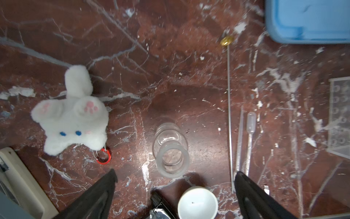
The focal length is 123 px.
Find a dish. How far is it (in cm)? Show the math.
Location: (196, 203)
Opposite edges: (178, 202), (217, 202)
Apparent span = 217 - 178 = 39 px
Real span: about 6.4 cm
Depth = focal length * real span / apparent span = 123 * 6.4 / 39 = 20.2 cm
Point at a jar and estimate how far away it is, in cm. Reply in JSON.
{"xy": [170, 147], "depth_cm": 12.4}
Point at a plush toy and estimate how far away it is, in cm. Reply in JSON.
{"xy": [72, 117], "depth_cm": 14.2}
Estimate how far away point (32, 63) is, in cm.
17.0
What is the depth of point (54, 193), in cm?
19.0
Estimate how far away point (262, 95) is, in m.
0.215
